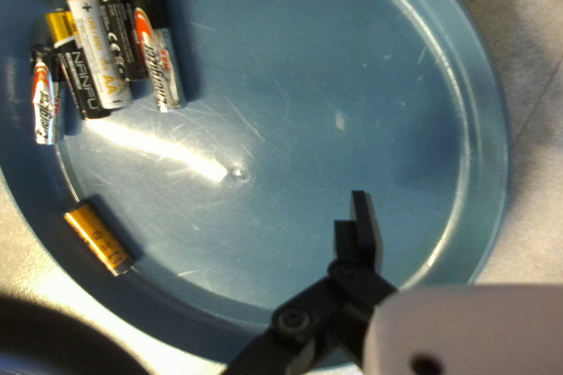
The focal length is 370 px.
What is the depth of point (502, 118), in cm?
15.9
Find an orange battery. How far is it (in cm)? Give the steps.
Position in the image: (83, 219)
Edges: (76, 209), (124, 272)
Apparent span = sqrt((124 - 76)^2 + (272 - 209)^2) = 79 px
True span: about 4.8 cm
Depth = focal length * true span / apparent span = 370 * 4.8 / 79 = 22.5 cm
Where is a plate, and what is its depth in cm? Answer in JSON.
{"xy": [344, 96], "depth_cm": 17.0}
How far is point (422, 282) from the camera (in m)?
0.207
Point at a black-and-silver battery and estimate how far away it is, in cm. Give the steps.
Position in the image: (132, 67)
Edges: (109, 42), (135, 36)
Apparent span = sqrt((135 - 109)^2 + (42 - 36)^2) = 27 px
True span: about 1.3 cm
Depth = focal length * true span / apparent span = 370 * 1.3 / 27 = 17.8 cm
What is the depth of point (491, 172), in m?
0.172
